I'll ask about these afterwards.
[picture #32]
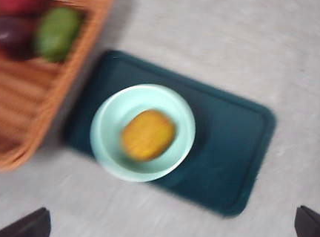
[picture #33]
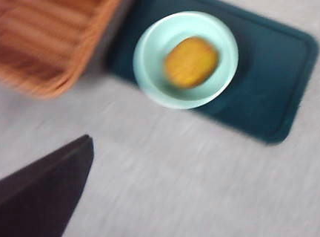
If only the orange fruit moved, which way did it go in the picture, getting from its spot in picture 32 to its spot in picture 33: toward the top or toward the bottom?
Toward the top
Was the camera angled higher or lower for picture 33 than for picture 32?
Lower
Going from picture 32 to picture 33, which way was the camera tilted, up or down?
Down
